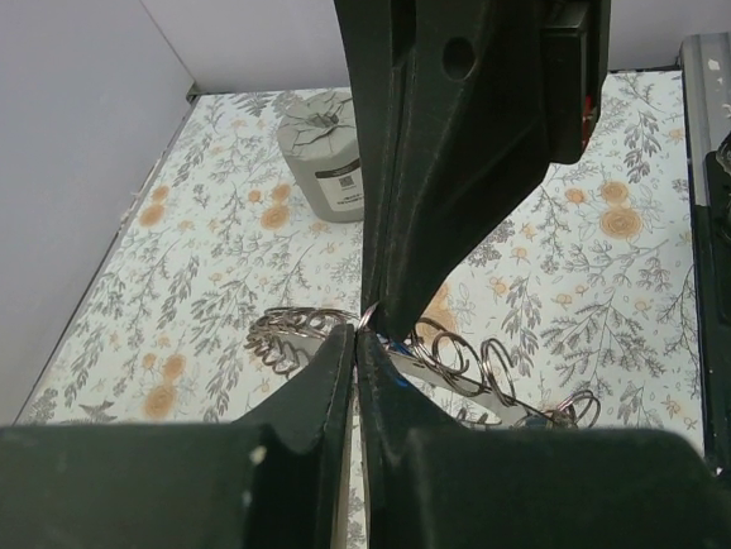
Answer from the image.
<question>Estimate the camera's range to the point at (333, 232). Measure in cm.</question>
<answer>Approx. 60.9 centimeters.</answer>
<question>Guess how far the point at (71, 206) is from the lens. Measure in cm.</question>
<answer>Approx. 66.9 centimeters.</answer>
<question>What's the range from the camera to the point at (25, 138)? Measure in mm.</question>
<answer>Approx. 606 millimeters.</answer>
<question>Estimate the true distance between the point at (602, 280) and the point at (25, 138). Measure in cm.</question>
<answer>Approx. 68.8 centimeters.</answer>
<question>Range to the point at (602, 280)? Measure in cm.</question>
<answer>Approx. 48.8 centimeters.</answer>
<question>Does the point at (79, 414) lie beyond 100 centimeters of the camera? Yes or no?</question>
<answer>No.</answer>
